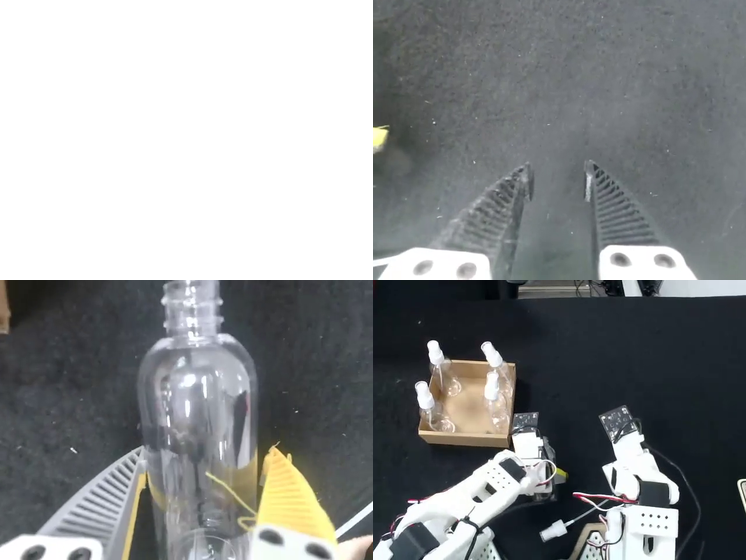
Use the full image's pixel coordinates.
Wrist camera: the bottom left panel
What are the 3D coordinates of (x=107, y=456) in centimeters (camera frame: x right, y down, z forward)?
(-3.4, 1.9, 12.5)

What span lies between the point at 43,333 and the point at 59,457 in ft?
0.177

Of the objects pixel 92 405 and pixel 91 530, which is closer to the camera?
pixel 91 530

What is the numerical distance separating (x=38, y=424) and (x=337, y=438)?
155mm

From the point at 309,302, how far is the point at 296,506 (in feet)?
0.326

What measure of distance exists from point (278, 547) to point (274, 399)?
8.2cm

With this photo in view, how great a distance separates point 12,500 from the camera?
0.120m

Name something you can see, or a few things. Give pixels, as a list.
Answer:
- clear bottle (199, 396)

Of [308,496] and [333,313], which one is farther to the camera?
[333,313]

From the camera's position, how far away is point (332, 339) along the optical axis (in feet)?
0.452

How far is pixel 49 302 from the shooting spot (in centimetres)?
10.9

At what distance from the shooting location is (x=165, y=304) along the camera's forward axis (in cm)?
11.4

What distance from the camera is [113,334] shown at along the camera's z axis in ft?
0.382

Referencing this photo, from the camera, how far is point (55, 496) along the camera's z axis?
124 mm

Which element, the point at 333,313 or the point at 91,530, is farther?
the point at 333,313

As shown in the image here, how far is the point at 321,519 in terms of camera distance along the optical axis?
8.5 cm

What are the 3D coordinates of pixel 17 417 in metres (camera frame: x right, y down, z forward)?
(-0.069, 0.000, 0.114)

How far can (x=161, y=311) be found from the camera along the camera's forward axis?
0.118 metres
